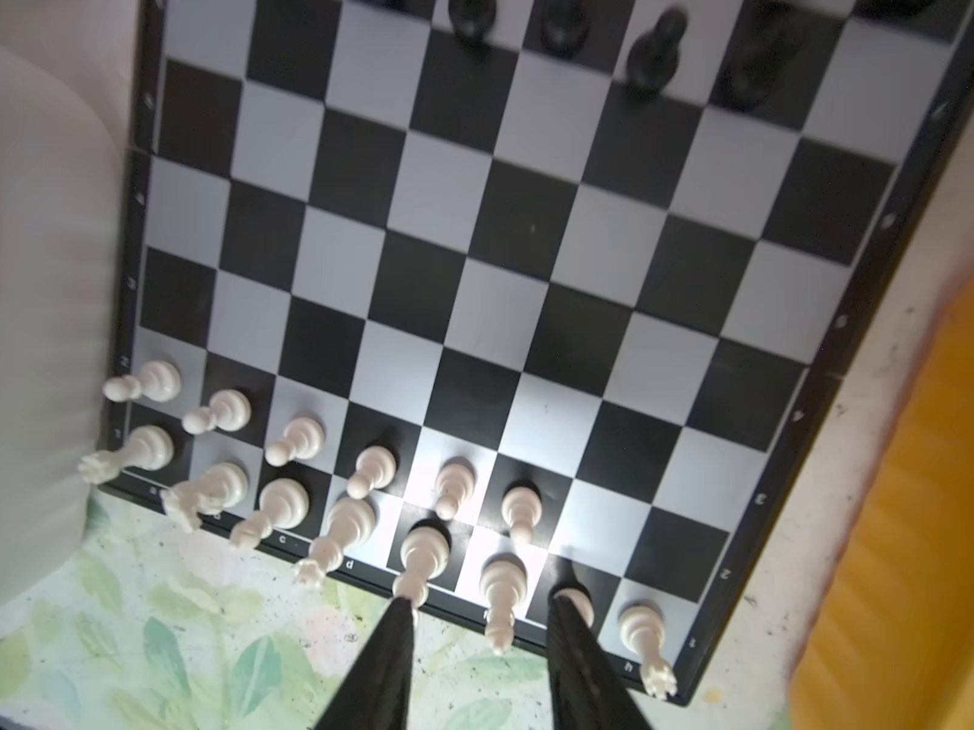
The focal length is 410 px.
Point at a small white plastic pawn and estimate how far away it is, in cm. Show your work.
Location: (302, 442)
Edges: (275, 466), (318, 423)
Apparent size = sqrt((318 - 275)^2 + (466 - 423)^2) = 61 px
Actual size ≈ 2.3 cm
Distance = focal length * actual size / apparent size = 410 * 2.3 / 61 = 15.5 cm
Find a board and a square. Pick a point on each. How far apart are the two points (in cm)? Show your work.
Board: pixel (558, 280), depth ≈ 14.9 cm
Square: pixel (749, 384), depth ≈ 14.8 cm
Offset across the image ≈ 7.7 cm
Depth offset = 14.9 - 14.8 = 0.1 cm
Total distance = sqrt(offset across the image^2 + depth offset^2) = sqrt(7.7^2 + 0.1^2) = 7.7 cm
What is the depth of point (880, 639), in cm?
13.9
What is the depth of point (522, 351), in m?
0.155
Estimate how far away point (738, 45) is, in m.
0.130
